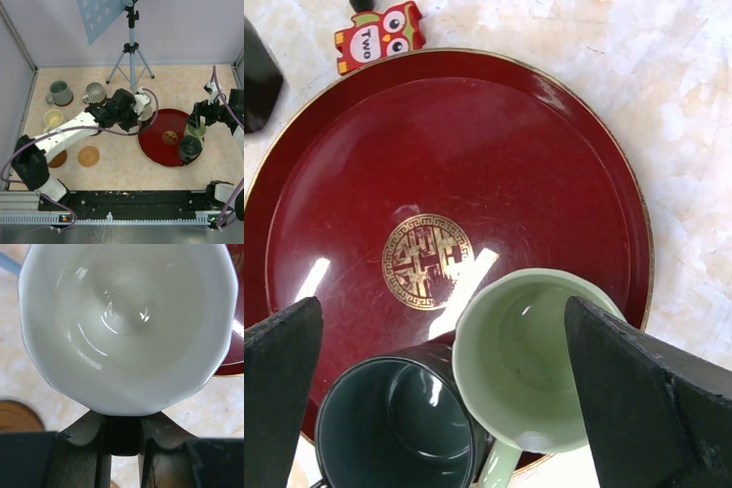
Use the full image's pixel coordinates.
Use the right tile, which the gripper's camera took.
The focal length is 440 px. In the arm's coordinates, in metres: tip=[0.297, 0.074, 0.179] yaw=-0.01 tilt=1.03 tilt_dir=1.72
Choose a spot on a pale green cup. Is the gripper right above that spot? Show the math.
Pale green cup: pixel (526, 361)
Where the gripper would land: (485, 308)
Error right in the picture ≈ 0.014 m
Error up in the picture ≈ -0.034 m
Picture right, in the arm's axes = (cos(yaw), sin(yaw)) = (cos(-0.01), sin(-0.01)) = (1.000, -0.010)
Picture up, in the arm's axes = (-sin(yaw), cos(yaw)) = (0.010, 1.000)
Move = error right · picture right + error up · picture up = 0.014 · (1.000, -0.010) + (-0.034) · (0.010, 1.000) = (0.014, -0.034) m
New position = tip + move = (0.297, 0.074) + (0.014, -0.034) = (0.311, 0.040) m
Distance to move = √(0.014² + (-0.034)²) = 0.037 m
Lined up (within 0.02 m)? 0.037 ≥ 0.02, so no
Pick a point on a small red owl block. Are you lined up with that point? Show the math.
Small red owl block: pixel (379, 31)
Where the gripper would land: (485, 308)
Error right in the picture ≈ -0.091 m
Error up in the picture ≈ 0.211 m
Picture right, in the arm's axes = (cos(yaw), sin(yaw)) = (cos(-0.01), sin(-0.01)) = (1.000, -0.010)
Picture up, in the arm's axes = (-sin(yaw), cos(yaw)) = (0.010, 1.000)
Move = error right · picture right + error up · picture up = -0.091 · (1.000, -0.010) + 0.211 · (0.010, 1.000) = (-0.089, 0.212) m
New position = tip + move = (0.297, 0.074) + (-0.089, 0.212) = (0.208, 0.286) m
Distance to move = √((-0.089)² + 0.212²) = 0.230 m
Lined up (within 0.02 m)? 0.230 ≥ 0.02, so no
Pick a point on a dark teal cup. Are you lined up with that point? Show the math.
Dark teal cup: pixel (395, 427)
Where the gripper would land: (485, 308)
Error right in the picture ≈ -0.078 m
Error up in the picture ≈ -0.083 m
Picture right, in the arm's axes = (cos(yaw), sin(yaw)) = (cos(-0.01), sin(-0.01)) = (1.000, -0.010)
Picture up, in the arm's axes = (-sin(yaw), cos(yaw)) = (0.010, 1.000)
Move = error right · picture right + error up · picture up = -0.078 · (1.000, -0.010) + (-0.083) · (0.010, 1.000) = (-0.079, -0.082) m
New position = tip + move = (0.297, 0.074) + (-0.079, -0.082) = (0.218, -0.008) m
Distance to move = √((-0.079)² + (-0.082)²) = 0.114 m
Lined up (within 0.02 m)? 0.114 ≥ 0.02, so no
